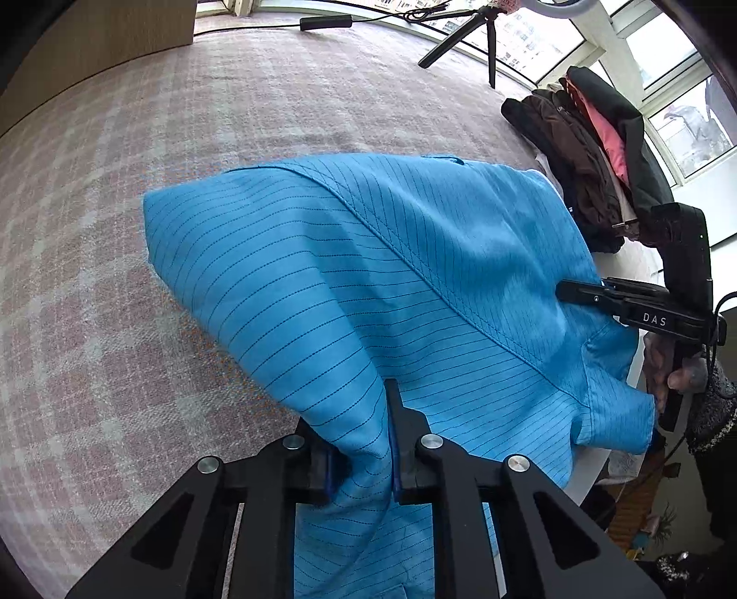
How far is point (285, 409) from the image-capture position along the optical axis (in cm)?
12.1

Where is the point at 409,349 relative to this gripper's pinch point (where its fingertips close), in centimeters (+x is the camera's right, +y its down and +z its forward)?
(2.0, -1.7, 0.1)

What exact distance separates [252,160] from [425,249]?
11.9 cm

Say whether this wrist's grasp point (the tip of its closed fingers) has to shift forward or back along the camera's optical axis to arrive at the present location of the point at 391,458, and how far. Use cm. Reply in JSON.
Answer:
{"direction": "back", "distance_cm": 5.2}

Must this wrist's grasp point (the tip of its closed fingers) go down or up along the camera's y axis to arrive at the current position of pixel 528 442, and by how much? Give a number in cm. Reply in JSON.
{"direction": "down", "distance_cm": 4.5}

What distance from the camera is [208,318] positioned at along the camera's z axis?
7.6cm

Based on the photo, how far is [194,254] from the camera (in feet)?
0.246

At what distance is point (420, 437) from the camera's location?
0.078 metres

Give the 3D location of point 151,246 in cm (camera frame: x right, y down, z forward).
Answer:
(-7.6, -2.3, 7.7)

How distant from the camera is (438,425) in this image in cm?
13.1

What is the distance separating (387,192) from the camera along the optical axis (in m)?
0.121

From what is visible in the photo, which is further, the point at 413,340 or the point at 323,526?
the point at 413,340

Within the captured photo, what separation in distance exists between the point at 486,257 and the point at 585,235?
0.260 meters

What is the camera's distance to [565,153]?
0.255 meters

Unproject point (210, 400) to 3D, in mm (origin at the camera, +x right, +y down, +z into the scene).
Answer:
(-70, 39, 109)

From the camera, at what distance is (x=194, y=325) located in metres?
0.114

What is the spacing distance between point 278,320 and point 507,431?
0.469ft

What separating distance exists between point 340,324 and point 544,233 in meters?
0.195

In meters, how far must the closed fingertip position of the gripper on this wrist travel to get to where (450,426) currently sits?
0.049

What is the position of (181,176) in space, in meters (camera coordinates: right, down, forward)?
(-0.109, -0.080, 0.127)

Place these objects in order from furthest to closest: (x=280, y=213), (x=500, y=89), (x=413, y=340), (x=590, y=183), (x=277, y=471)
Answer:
(x=500, y=89), (x=590, y=183), (x=413, y=340), (x=280, y=213), (x=277, y=471)

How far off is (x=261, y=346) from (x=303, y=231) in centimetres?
4.5

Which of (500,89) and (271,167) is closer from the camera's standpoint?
(271,167)

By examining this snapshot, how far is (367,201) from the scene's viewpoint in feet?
0.384

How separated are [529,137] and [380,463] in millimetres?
435

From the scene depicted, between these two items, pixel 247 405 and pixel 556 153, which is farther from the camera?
pixel 556 153

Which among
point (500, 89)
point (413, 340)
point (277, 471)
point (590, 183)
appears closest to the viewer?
point (277, 471)
